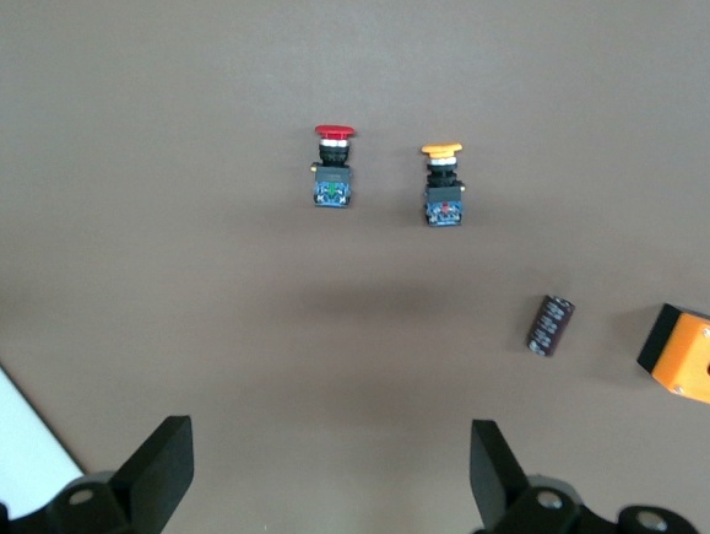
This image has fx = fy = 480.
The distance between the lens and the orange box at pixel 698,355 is 462 mm.
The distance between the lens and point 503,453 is 125 mm.
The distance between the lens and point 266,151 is 485 mm.
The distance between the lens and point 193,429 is 580 mm.
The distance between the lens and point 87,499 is 107 mm.
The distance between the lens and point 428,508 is 602 mm.
